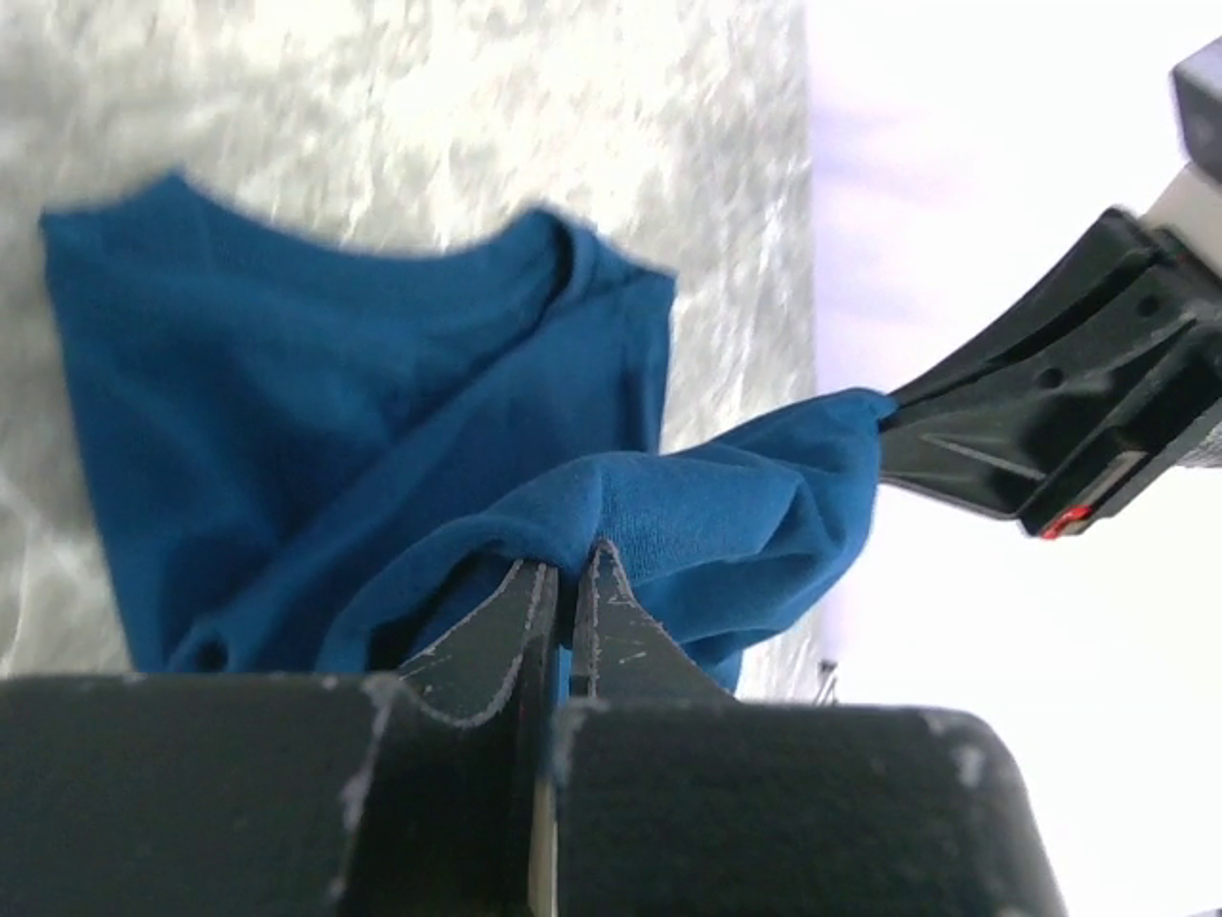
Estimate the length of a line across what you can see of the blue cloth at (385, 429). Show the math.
Physical size ≈ 20.7 cm
Edge pixels: (77, 421), (877, 442)
Size in the image = √((877 − 77)² + (442 − 421)²) = 800 px
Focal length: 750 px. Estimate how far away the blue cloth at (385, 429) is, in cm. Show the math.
Distance from the camera = focal length × physical size / size in the image = 750 × 20.7 / 800 = 19.4 cm
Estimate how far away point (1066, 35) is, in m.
0.45
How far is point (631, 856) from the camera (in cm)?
2.9
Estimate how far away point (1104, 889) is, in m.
0.69
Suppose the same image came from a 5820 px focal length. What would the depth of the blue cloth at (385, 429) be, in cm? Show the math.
Distance from the camera = focal length × physical size / size in the image = 5820 × 20.7 / 800 = 150.6 cm
